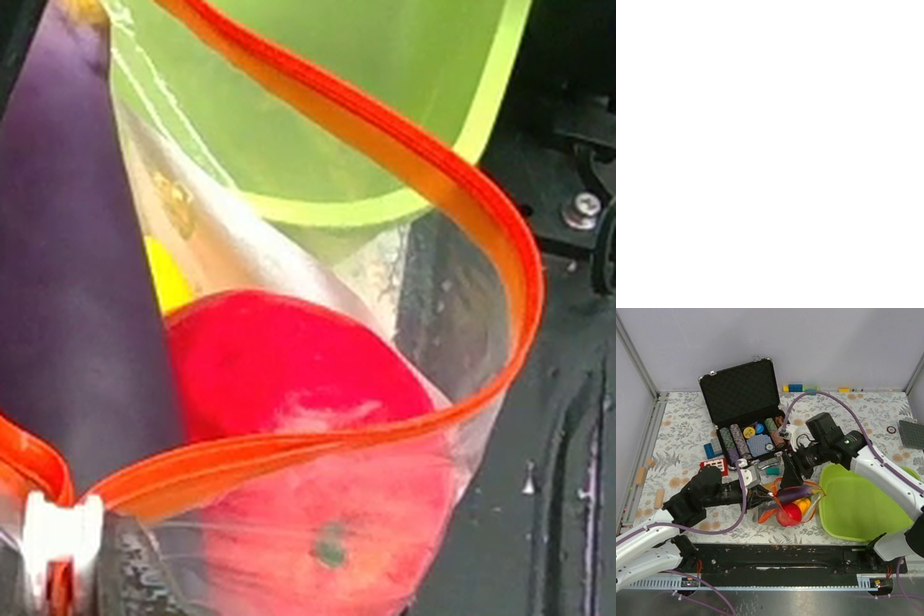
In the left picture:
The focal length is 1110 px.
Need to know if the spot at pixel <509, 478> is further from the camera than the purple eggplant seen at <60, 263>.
yes
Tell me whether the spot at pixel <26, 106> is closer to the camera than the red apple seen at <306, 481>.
no
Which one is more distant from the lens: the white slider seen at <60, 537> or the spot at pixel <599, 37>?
spot at pixel <599, 37>
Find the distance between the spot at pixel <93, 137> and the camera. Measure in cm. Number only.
19.9
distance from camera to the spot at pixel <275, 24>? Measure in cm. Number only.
47.4
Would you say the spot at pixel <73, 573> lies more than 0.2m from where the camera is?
no
